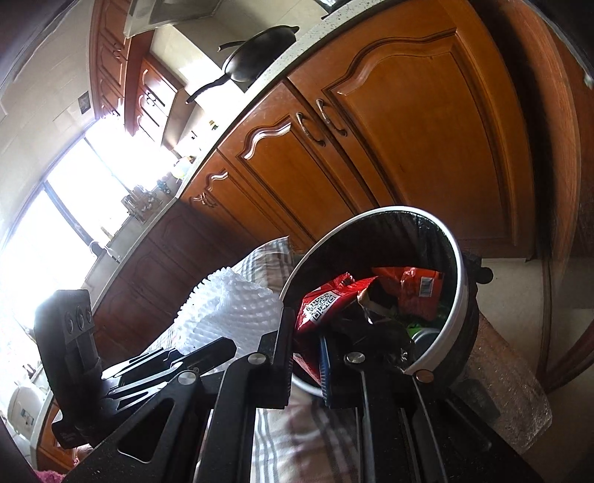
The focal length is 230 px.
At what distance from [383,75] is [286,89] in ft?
0.779

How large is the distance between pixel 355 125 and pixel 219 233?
1.303m

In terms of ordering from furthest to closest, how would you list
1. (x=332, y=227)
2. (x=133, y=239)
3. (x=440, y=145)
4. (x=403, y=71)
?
1. (x=133, y=239)
2. (x=332, y=227)
3. (x=440, y=145)
4. (x=403, y=71)

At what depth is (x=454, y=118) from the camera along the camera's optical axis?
314 mm

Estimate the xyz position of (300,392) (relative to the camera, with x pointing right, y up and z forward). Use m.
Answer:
(-0.002, -0.130, 0.191)

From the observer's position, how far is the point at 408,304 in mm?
246

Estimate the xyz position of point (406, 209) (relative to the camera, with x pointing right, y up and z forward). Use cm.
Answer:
(10.7, 4.7, 21.5)

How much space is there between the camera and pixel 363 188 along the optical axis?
608 mm

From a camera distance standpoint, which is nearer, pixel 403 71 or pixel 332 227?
pixel 403 71

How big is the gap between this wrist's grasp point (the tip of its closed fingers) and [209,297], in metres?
0.095

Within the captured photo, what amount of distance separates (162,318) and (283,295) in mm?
1556

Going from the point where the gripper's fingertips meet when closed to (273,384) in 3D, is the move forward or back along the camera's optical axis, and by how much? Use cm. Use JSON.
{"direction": "back", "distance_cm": 5.9}

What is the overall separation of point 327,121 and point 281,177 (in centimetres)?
30.4

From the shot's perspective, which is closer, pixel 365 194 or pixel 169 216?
pixel 365 194

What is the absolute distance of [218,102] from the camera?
0.932 meters

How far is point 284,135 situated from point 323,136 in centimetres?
12.7

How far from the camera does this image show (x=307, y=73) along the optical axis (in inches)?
15.42

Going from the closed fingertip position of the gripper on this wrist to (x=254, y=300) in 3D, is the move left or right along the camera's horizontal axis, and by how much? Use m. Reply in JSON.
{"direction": "left", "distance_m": 0.040}

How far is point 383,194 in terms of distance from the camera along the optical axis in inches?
23.13

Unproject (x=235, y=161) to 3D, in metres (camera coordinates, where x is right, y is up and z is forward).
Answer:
(-0.254, 0.354, 0.791)

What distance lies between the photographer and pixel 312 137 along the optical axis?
538 millimetres

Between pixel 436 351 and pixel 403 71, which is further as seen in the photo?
pixel 403 71

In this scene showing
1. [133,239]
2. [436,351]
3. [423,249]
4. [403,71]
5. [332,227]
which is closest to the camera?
[436,351]

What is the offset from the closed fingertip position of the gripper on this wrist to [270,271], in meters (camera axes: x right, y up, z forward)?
(-0.056, 0.009, 0.262)

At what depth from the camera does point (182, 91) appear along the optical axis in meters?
0.959

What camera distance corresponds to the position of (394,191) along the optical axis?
0.559m

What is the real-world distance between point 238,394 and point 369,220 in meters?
0.238
